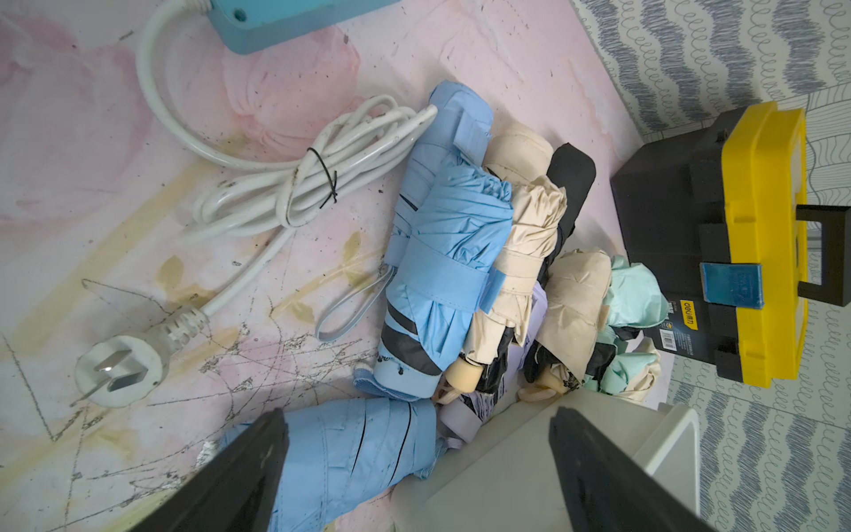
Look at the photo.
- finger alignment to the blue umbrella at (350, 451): left 1.9 in; down 4.6 in
